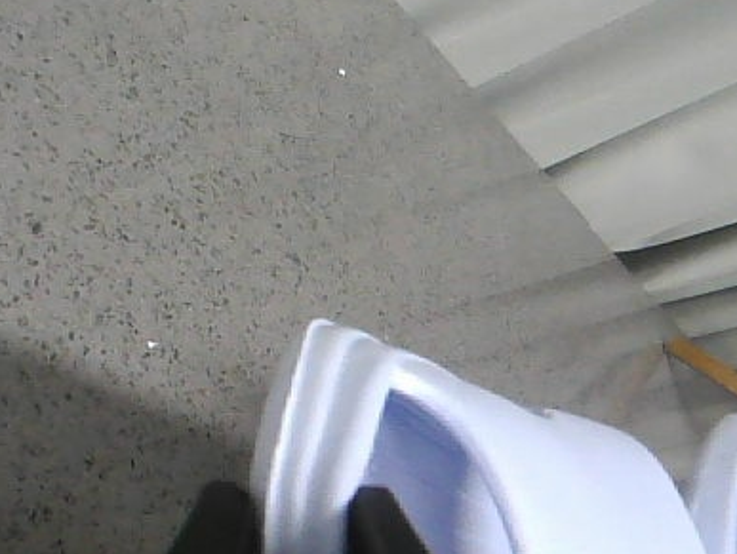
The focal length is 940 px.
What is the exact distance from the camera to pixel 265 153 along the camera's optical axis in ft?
1.374

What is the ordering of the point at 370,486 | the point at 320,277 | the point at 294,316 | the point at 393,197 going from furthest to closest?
the point at 393,197 → the point at 320,277 → the point at 294,316 → the point at 370,486

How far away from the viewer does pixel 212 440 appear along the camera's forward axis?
1.086 feet

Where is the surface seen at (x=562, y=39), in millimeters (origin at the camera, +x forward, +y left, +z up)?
(657, -132, 162)

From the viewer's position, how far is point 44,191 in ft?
0.969

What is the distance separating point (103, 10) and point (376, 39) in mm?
245

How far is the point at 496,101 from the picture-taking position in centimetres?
72.5

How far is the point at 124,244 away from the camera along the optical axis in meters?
0.321

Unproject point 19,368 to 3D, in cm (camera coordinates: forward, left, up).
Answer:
(26.7, 10.1, -2.7)

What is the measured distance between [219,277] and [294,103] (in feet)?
0.418

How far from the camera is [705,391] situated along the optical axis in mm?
1094

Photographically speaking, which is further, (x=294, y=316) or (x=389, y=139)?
(x=389, y=139)

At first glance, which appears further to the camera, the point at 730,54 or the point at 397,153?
the point at 730,54

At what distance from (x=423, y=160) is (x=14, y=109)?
320 mm

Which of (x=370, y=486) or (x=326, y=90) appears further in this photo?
(x=326, y=90)

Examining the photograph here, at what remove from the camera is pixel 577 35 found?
659mm

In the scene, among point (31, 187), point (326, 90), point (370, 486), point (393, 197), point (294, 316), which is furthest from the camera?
point (393, 197)

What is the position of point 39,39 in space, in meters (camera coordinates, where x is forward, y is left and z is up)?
(0.314, 0.112, 0.081)

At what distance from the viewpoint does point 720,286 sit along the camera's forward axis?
104.5 cm

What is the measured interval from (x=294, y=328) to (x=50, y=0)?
161mm

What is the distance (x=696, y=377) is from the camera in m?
1.074

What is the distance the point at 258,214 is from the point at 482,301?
0.231m

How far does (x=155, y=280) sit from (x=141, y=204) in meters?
0.029
